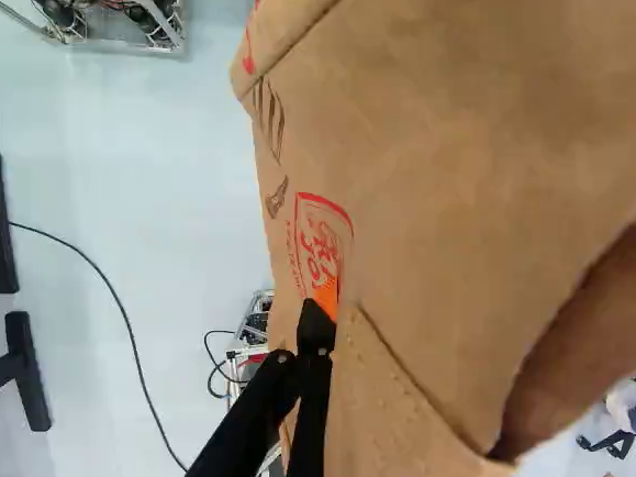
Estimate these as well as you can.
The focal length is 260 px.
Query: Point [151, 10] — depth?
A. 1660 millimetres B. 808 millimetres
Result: B
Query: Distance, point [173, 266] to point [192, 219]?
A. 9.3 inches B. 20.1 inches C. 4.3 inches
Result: A
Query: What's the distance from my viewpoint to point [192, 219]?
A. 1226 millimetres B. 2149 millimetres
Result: A
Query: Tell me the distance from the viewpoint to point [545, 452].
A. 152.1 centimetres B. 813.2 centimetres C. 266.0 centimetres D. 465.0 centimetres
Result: A
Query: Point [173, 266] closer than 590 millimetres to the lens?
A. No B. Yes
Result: A
